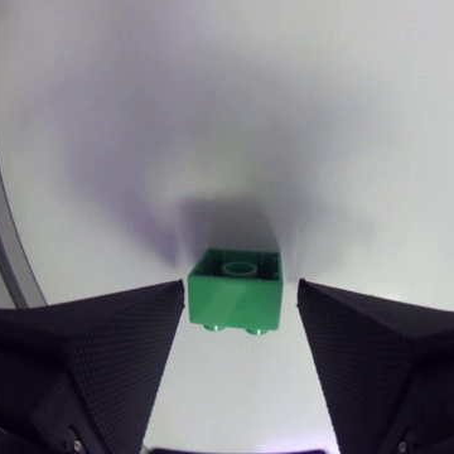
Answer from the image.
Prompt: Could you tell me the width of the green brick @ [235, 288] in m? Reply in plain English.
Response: From the image, the width of the green brick @ [235, 288] is estimated at 0.031 m.

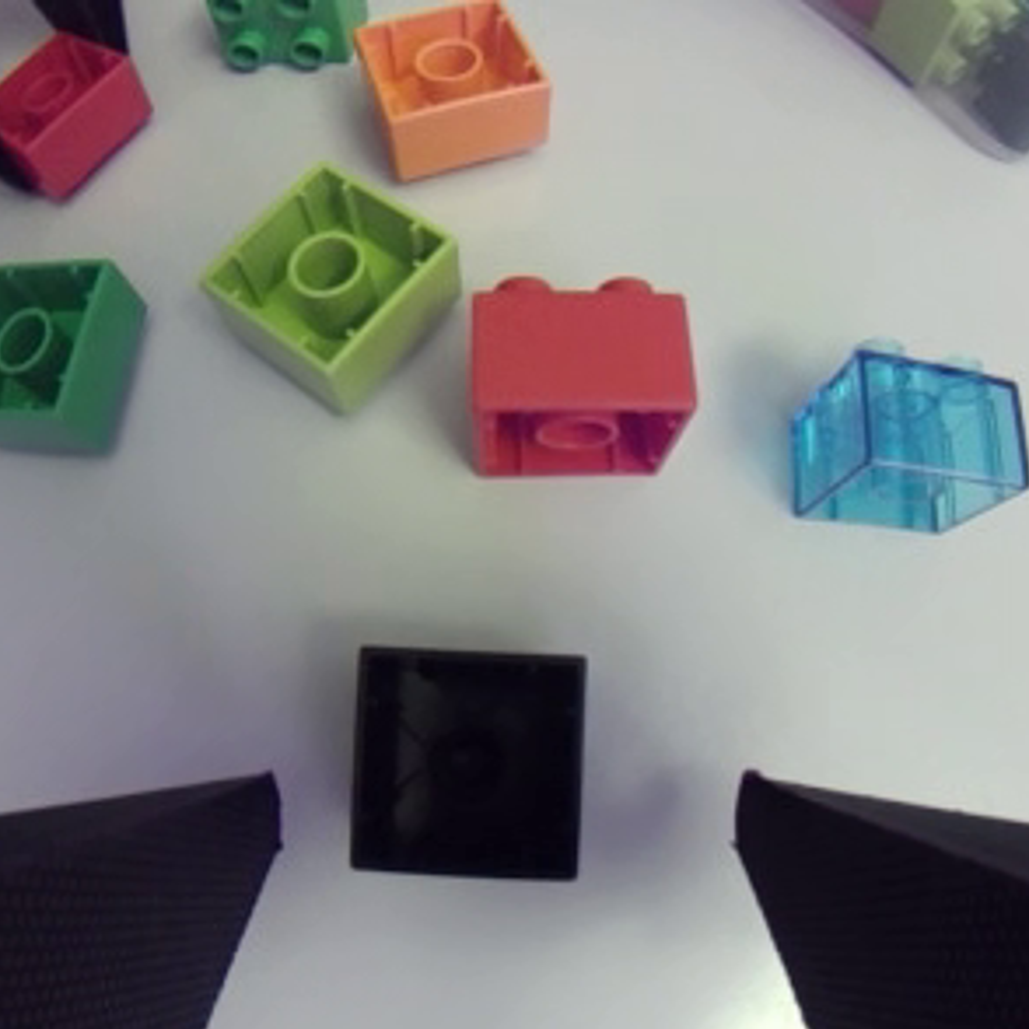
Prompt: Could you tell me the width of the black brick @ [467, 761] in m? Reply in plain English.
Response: From the image, the width of the black brick @ [467, 761] is estimated at 0.031 m.

